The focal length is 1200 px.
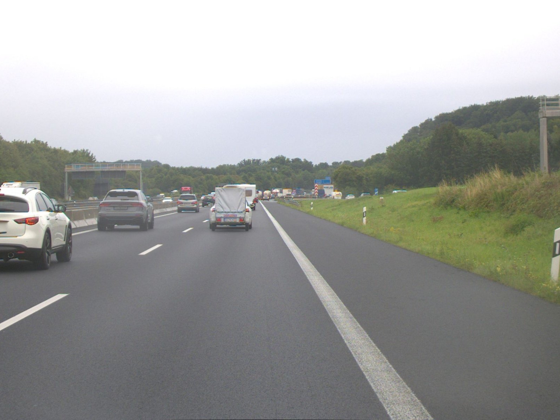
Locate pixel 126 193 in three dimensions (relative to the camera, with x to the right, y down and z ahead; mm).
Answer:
(-6161, -659, 47907)

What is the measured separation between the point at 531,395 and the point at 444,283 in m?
11.5

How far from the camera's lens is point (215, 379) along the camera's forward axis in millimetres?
9856

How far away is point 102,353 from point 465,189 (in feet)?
153

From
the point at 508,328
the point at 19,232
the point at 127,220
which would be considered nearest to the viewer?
the point at 508,328

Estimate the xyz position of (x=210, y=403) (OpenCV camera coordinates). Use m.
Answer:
(-0.51, 1.40, 8.76)

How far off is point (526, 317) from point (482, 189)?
38.9 meters

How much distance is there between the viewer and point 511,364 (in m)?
11.1

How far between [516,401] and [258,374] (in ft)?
7.50

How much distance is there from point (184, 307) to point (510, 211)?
3015 cm

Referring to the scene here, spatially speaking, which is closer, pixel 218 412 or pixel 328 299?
pixel 218 412

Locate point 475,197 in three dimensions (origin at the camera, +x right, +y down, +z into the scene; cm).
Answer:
(860, -56, 5304)

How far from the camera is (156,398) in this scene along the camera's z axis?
895 cm

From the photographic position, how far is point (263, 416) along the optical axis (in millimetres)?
8255

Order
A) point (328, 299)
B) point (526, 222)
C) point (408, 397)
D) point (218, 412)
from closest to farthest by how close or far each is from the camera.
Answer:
point (218, 412) → point (408, 397) → point (328, 299) → point (526, 222)

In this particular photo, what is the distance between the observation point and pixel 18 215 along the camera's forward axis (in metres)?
22.2

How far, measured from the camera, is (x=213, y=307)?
16.0m

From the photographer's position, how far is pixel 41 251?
2226cm

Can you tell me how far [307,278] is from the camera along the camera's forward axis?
71.2 feet

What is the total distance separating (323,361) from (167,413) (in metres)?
3.00

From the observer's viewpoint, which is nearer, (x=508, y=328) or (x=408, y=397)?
(x=408, y=397)

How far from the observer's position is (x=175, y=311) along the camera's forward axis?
15.7m

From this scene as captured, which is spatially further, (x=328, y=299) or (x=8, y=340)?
(x=328, y=299)
